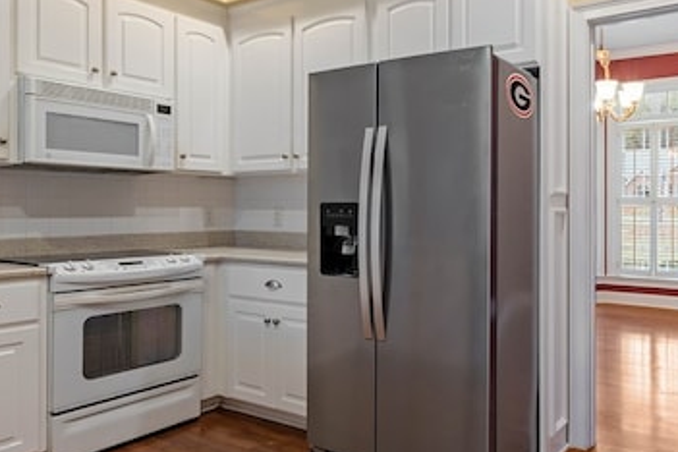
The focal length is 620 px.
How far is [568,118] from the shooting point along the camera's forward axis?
2.89 meters

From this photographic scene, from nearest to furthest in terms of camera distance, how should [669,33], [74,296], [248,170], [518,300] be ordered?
1. [518,300]
2. [74,296]
3. [248,170]
4. [669,33]

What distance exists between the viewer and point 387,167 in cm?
255

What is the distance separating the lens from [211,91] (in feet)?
13.1

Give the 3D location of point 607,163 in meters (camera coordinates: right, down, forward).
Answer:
(3.23, -0.76, 7.05)

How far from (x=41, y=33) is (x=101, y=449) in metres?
2.02

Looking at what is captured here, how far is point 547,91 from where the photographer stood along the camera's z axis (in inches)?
107

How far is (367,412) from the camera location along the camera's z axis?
2635 mm

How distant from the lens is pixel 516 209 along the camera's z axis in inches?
98.7

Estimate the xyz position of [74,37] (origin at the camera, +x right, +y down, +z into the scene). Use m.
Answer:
(-1.31, -0.95, 3.35)

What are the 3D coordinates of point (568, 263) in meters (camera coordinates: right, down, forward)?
(1.14, 0.19, 2.92)

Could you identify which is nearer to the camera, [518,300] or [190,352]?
[518,300]

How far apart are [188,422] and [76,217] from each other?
129 centimetres

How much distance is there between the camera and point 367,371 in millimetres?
2629

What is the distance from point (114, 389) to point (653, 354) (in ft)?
12.6

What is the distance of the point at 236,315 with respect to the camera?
3.60m

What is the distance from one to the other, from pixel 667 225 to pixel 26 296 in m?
6.28

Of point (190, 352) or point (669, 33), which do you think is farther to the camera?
point (669, 33)

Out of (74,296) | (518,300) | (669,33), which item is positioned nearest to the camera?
(518,300)

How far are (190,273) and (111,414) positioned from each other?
78 centimetres

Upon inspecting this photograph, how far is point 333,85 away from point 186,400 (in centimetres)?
190

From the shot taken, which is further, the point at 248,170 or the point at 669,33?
the point at 669,33

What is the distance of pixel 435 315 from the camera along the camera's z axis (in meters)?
2.42
